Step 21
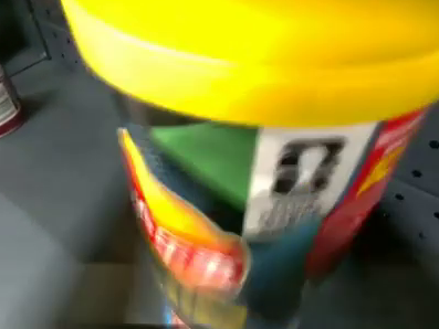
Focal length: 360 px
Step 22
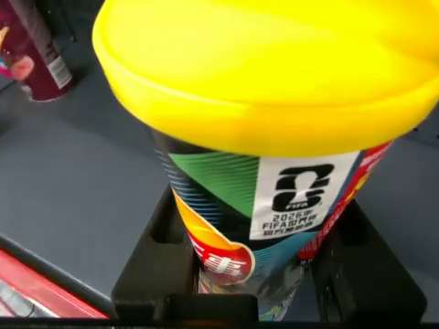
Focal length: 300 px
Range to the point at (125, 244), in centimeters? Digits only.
26.9
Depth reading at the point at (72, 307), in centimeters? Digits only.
24.8
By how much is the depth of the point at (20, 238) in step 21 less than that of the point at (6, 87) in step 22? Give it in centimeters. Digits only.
15.0
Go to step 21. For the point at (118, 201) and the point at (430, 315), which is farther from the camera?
point at (118, 201)
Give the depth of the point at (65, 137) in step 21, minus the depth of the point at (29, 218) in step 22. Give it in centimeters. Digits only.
4.7
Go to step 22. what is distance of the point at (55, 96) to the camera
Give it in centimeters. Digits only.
38.6
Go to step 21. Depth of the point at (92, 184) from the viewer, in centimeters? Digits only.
29.8
